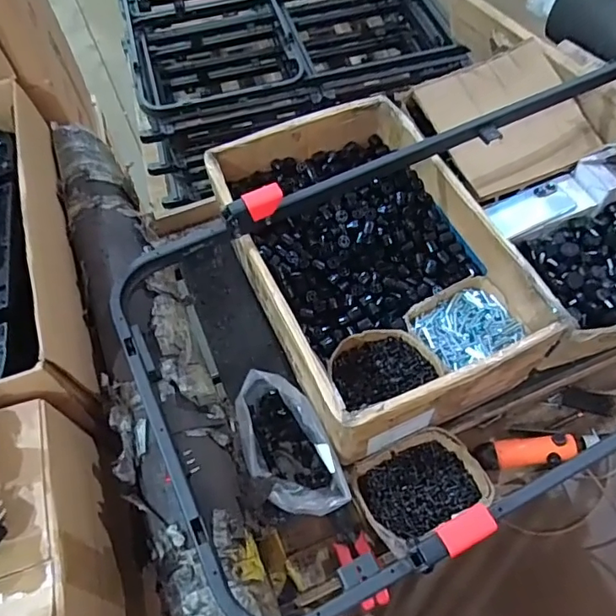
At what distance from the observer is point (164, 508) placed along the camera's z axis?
1.931ft

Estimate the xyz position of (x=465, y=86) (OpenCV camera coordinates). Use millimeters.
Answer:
(295, -415, 993)

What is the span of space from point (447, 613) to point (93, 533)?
1.016m

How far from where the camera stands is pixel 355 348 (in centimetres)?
81.0

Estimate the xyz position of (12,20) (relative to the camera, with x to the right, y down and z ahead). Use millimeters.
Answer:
(-448, -435, 802)

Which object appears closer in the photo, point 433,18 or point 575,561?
point 575,561

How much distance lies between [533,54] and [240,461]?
91.8cm

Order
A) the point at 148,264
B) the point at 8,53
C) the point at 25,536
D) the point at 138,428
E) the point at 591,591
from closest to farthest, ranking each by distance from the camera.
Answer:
1. the point at 25,536
2. the point at 138,428
3. the point at 148,264
4. the point at 8,53
5. the point at 591,591

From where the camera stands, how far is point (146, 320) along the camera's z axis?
0.707 m

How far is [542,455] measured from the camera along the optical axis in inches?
30.33

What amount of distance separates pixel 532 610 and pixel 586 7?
4.496ft

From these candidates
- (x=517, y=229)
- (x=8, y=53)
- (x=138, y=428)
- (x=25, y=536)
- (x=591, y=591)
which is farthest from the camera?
(x=591, y=591)

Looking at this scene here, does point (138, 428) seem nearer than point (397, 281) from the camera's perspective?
Yes

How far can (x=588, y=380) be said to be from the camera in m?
0.909

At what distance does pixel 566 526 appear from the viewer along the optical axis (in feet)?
4.412

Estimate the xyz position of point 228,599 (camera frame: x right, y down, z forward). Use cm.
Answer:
(-7.6, 27.7, 50.4)

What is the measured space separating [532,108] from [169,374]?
0.698 m

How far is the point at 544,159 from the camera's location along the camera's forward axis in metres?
0.954

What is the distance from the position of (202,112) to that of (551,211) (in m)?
1.022

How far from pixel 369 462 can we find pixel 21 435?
1.466ft

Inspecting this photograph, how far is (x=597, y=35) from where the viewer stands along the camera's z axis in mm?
1056

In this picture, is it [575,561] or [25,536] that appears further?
[575,561]

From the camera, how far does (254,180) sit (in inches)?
37.10
